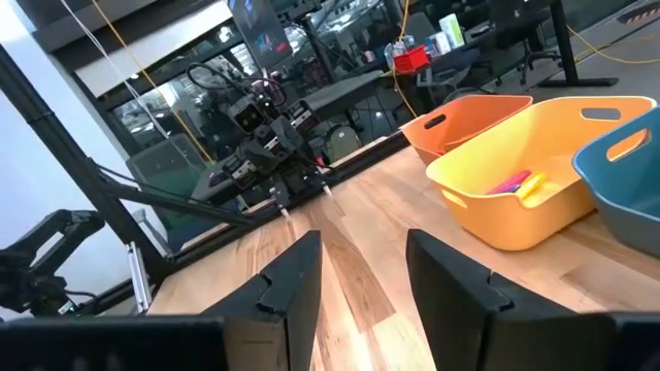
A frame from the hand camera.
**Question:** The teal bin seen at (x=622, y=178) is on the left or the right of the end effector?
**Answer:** right

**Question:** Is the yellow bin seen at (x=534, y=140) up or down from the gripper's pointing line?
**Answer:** down

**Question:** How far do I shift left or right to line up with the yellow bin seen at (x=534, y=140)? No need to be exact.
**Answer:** 253 mm to the right

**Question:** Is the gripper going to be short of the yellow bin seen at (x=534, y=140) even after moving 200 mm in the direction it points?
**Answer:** yes

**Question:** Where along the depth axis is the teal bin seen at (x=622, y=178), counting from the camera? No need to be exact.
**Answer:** 305 mm

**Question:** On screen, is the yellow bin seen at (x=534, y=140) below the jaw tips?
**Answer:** no

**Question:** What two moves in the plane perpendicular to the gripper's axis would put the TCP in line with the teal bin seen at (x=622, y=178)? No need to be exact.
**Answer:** 253 mm to the right / 46 mm down

